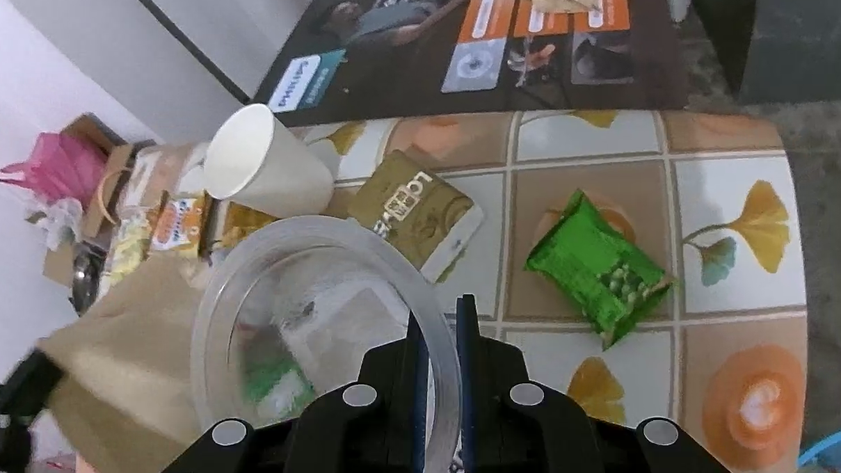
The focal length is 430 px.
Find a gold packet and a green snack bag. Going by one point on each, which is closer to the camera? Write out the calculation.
Gold packet: at (417, 213), depth ~ 26.2 cm
Green snack bag: at (597, 268), depth ~ 21.1 cm
Depths: 21.1 < 26.2
Closer to the camera: green snack bag
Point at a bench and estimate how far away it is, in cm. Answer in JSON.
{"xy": [729, 181], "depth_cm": 21.3}
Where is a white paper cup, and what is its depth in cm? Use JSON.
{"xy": [261, 164], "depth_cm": 26.1}
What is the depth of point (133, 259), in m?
0.396
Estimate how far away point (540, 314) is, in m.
0.232
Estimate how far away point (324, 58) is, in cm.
53.3
